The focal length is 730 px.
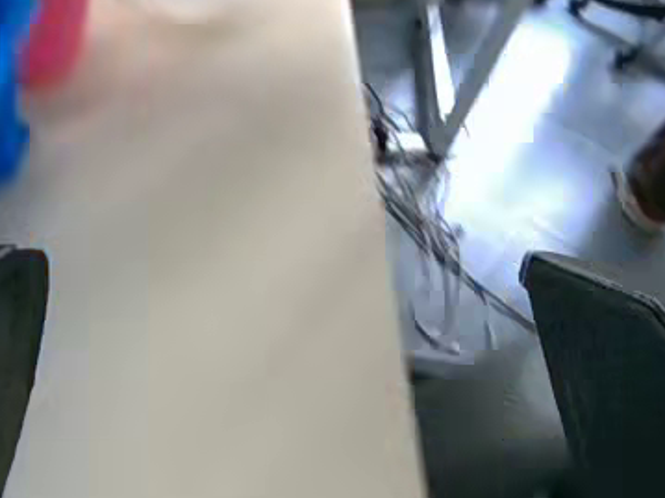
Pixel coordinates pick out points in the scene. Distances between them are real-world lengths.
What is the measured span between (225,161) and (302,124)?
0.215ft

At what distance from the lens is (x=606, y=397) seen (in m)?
0.086

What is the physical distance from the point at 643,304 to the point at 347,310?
0.248 m

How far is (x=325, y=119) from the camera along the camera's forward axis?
441mm

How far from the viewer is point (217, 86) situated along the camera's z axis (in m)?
0.437

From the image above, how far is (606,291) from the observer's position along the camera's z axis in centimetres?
8.7

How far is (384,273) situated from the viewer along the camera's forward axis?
35.3cm

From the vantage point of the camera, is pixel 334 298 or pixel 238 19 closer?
pixel 334 298

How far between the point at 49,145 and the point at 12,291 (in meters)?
0.296

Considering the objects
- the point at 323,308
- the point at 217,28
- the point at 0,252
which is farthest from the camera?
the point at 217,28

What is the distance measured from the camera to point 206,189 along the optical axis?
1.192 feet

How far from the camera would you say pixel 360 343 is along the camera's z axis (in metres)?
0.314

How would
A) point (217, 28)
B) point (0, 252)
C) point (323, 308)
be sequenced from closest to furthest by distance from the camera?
point (0, 252) → point (323, 308) → point (217, 28)

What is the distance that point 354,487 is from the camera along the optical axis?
261 mm

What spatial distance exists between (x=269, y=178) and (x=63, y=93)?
0.414 ft

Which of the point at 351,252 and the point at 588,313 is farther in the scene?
the point at 351,252

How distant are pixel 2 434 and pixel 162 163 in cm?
30.0

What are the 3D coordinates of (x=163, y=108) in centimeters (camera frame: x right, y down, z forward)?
(-9.7, -8.0, 40.7)

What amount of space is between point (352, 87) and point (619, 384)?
0.413 meters

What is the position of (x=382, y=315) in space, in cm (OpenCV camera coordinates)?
(2.1, 3.0, 33.0)

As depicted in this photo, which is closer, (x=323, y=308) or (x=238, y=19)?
(x=323, y=308)

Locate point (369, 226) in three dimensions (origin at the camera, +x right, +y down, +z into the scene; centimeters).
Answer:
(1.7, -1.1, 37.7)

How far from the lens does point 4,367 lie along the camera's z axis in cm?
8.1
